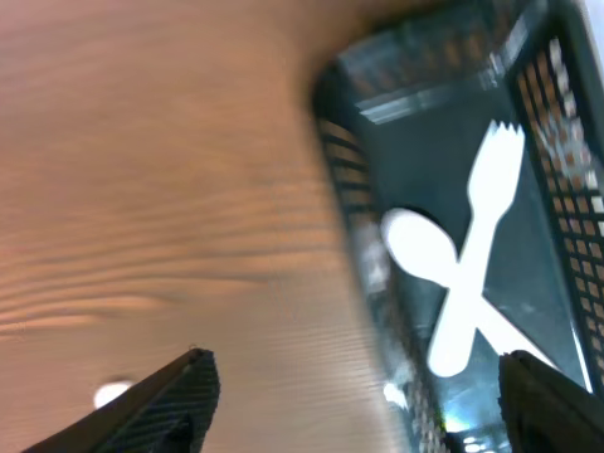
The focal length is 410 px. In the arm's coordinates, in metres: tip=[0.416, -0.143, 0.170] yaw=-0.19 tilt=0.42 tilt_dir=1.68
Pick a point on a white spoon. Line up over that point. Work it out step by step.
White spoon: at (419, 244)
Where the gripper would land: (379, 279)
Error right in the image ≈ 0.022 m
Error up in the image ≈ 0.012 m
Image right, in the arm's axes = (cos(yaw), sin(yaw)) = (cos(-0.19), sin(-0.19)) = (0.982, -0.189)
Image up, in the arm's axes = (-sin(yaw), cos(yaw)) = (0.189, 0.982)
Move = error right * image right + error up * image up = 0.022 * (0.982, -0.189) + 0.012 * (0.189, 0.982) = (0.024, 0.008) m
Goal = tip + move = (0.416, -0.143) + (0.024, 0.008) = (0.440, -0.135) m
Length of the move = sqrt(0.024^2 + 0.008^2) = 0.025 m
Lined up before moving (within 0.02 m)? 0.025 >= 0.02, so no
